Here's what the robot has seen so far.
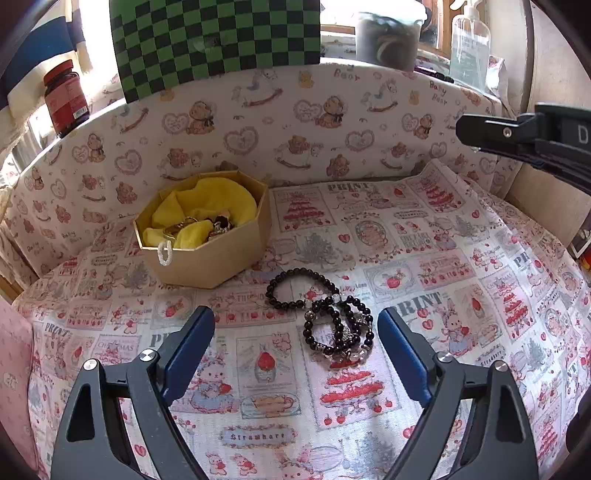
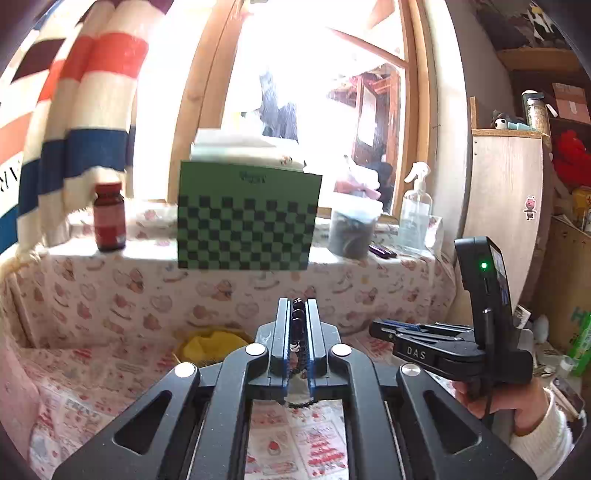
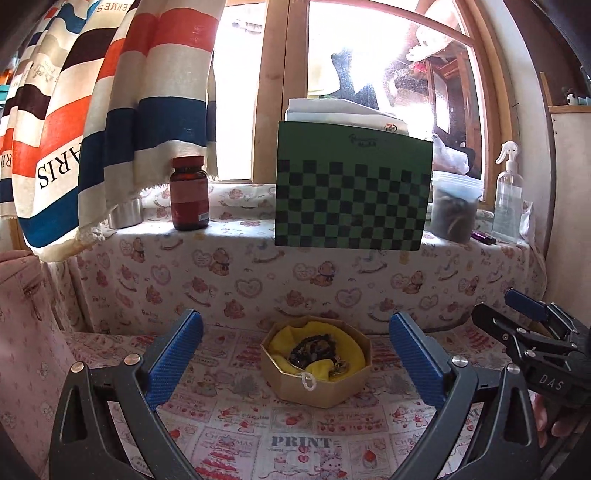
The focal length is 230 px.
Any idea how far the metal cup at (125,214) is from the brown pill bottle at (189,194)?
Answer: 0.149 metres
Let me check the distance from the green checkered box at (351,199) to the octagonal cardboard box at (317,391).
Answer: 0.194 metres
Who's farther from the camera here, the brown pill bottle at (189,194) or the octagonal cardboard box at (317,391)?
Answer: the brown pill bottle
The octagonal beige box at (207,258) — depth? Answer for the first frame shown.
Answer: 0.146 metres
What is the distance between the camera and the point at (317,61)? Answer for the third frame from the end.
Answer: 0.145 metres
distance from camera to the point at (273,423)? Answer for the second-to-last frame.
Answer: 0.203 metres
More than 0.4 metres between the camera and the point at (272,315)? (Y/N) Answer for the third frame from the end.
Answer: N
